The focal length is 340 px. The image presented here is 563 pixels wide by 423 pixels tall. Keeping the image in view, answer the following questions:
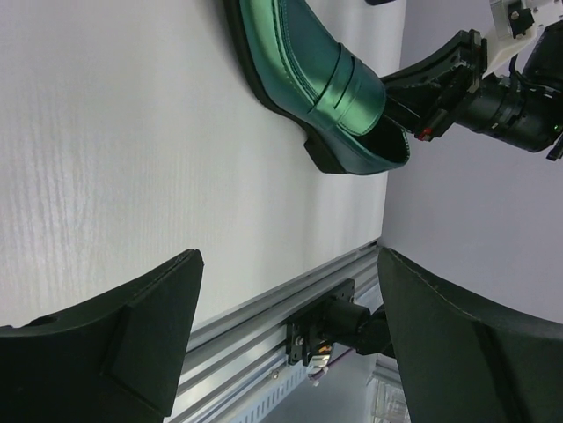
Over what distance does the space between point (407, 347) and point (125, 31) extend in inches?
9.43

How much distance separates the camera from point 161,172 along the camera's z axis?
256mm

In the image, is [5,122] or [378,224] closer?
[5,122]

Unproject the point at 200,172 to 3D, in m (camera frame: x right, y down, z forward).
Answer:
(-0.072, -0.033, 0.287)

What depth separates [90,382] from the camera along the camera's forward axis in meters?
0.067

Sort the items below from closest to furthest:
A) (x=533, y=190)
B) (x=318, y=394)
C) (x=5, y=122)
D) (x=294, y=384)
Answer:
(x=5, y=122) → (x=294, y=384) → (x=318, y=394) → (x=533, y=190)

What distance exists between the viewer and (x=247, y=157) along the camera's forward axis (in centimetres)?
33.4

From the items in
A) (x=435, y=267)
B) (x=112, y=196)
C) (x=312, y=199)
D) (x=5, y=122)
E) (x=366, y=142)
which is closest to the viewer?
(x=5, y=122)

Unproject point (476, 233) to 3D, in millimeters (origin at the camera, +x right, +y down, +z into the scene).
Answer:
(379, 42, 679)

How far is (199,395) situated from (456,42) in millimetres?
424

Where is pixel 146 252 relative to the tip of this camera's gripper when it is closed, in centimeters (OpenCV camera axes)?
(-10.5, 1.1, 10.7)

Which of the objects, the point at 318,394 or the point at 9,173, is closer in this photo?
the point at 9,173

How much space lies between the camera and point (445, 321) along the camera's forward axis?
8.3cm

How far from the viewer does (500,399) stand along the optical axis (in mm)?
64

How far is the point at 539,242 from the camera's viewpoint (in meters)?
0.623

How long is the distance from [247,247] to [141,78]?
0.611 feet

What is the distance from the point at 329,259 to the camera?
530 mm

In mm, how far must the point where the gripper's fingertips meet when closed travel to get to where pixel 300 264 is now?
308

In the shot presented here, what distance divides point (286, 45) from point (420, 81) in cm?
15.4

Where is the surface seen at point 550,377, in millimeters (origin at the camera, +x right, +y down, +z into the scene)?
(41, 26, 53)

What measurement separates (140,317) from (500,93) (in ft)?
1.256

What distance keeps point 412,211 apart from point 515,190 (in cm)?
19.3

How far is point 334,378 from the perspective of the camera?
2.037ft

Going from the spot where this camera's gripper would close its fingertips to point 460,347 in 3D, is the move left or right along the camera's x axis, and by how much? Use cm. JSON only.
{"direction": "right", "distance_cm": 3.8}

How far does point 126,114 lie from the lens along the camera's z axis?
0.746 ft

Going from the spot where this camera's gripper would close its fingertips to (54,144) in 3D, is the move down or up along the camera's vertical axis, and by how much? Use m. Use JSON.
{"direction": "up", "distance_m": 0.058}

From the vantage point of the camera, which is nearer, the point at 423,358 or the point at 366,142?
the point at 423,358
